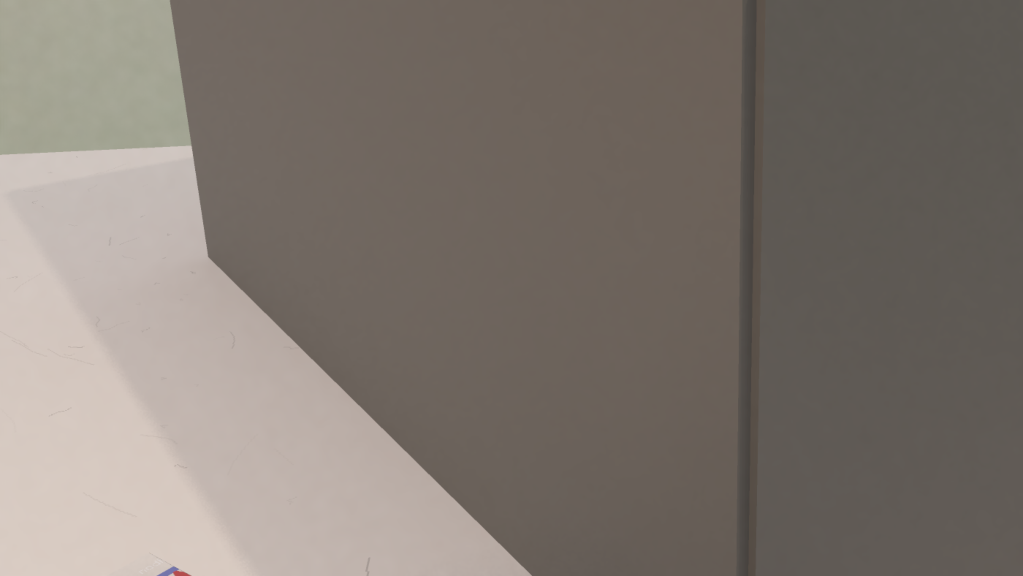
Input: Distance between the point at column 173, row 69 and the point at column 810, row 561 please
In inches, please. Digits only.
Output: 87.6
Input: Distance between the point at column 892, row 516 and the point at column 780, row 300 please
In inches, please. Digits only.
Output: 3.0
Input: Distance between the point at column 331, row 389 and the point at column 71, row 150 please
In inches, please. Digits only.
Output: 77.3
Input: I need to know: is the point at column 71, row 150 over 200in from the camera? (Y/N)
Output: N
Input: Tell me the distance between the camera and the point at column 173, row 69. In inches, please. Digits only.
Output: 93.6
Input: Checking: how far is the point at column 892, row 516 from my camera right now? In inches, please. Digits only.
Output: 12.6
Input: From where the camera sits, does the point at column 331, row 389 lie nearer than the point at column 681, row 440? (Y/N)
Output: N
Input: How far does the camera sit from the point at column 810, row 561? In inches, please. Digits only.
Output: 12.2
